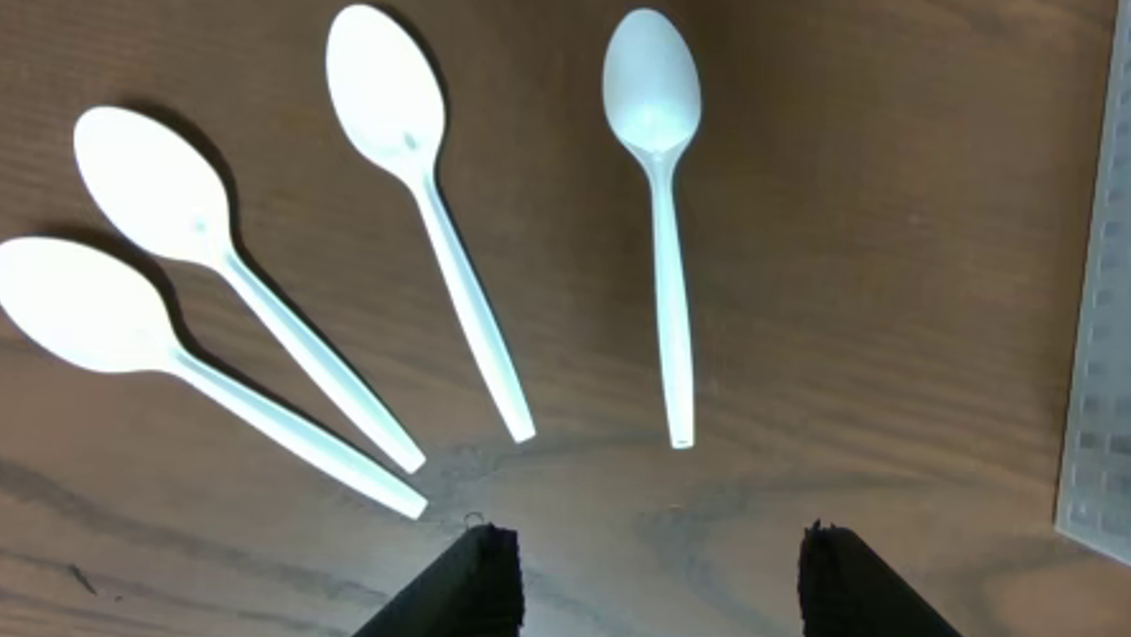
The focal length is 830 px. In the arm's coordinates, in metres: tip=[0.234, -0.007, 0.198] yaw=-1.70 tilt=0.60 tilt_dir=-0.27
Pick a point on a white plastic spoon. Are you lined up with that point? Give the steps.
White plastic spoon: pixel (380, 75)
Where the gripper would land if lowered straight down: (590, 450)
Error right in the image: about -0.080 m
Error up in the image: about 0.136 m
Image right, in the arm's axes = (cos(yaw), sin(yaw)) = (cos(-1.70), sin(-1.70)) = (-0.129, -0.992)
Image up, in the arm's axes = (-sin(yaw), cos(yaw)) = (0.992, -0.129)
Move = error right * image right + error up * image up = -0.080 * (-0.129, -0.992) + 0.136 * (0.992, -0.129) = (0.145, 0.062) m
Goal = tip + move = (0.234, -0.007) + (0.145, 0.062) = (0.379, 0.055) m
Length of the move = sqrt(0.145^2 + 0.062^2) = 0.158 m
Lined up (within 0.02 m)? 0.158 >= 0.02, so no
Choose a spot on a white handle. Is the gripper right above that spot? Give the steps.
White handle: pixel (324, 365)
Where the gripper would land if lowered straight down: (590, 450)
Error right in the image: about -0.096 m
Error up in the image: about 0.029 m
Image right, in the arm's axes = (cos(yaw), sin(yaw)) = (cos(-1.70), sin(-1.70)) = (-0.129, -0.992)
Image up, in the arm's axes = (-sin(yaw), cos(yaw)) = (0.992, -0.129)
Move = error right * image right + error up * image up = -0.096 * (-0.129, -0.992) + 0.029 * (0.992, -0.129) = (0.041, 0.091) m
Goal = tip + move = (0.234, -0.007) + (0.041, 0.091) = (0.275, 0.084) m
Length of the move = sqrt(0.041^2 + 0.091^2) = 0.100 m
Lined up (within 0.02 m)? 0.100 >= 0.02, so no
